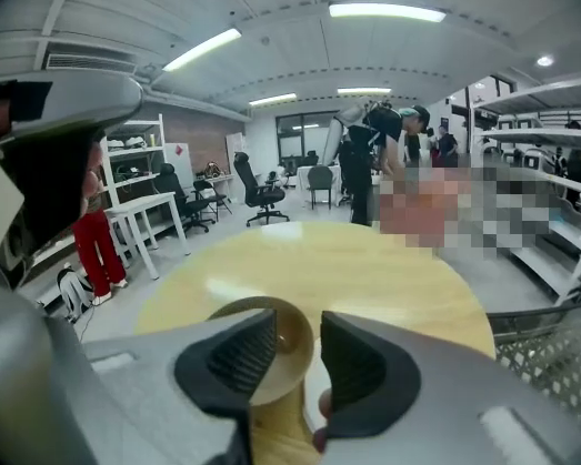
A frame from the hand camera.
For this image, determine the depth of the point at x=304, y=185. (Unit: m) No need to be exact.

3.07 metres

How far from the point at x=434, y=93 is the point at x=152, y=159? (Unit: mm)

6289 millimetres

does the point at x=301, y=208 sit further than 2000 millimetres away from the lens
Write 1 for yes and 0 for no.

1

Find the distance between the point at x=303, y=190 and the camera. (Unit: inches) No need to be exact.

123 inches

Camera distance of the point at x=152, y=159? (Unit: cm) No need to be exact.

225 centimetres

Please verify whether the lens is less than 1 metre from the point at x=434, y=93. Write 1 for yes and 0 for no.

0

